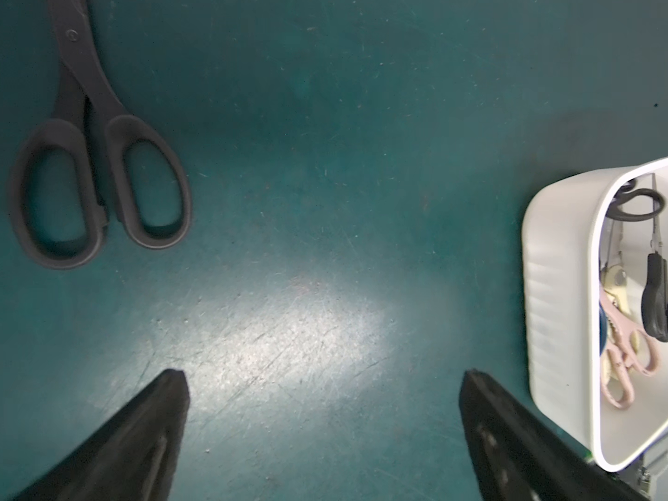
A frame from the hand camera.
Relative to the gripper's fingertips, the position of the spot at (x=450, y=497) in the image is lower.
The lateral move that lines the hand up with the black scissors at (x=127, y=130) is 9.7 cm to the left.
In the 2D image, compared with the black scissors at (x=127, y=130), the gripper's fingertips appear lower.
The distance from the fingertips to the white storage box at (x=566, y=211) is 24.9 cm.
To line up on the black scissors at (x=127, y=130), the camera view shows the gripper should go up.
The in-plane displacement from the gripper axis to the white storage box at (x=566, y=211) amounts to 19.1 cm to the right and 2.3 cm down.
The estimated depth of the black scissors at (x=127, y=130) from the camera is 15.3 cm.
